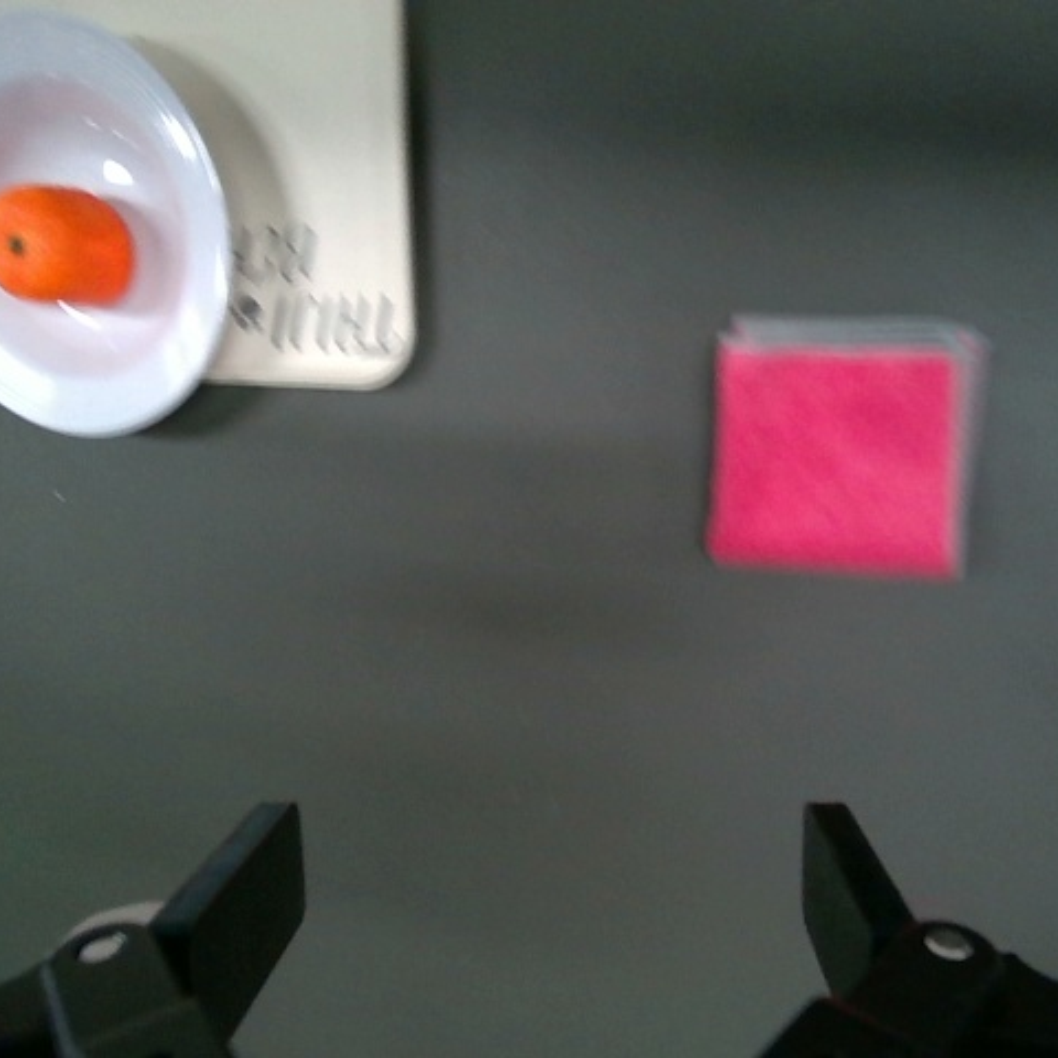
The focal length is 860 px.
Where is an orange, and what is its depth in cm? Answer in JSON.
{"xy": [58, 245], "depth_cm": 44.4}
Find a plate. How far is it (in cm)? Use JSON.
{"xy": [168, 179], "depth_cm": 46.8}
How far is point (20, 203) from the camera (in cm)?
44.2
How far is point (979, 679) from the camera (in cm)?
44.1
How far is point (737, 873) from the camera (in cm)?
50.4
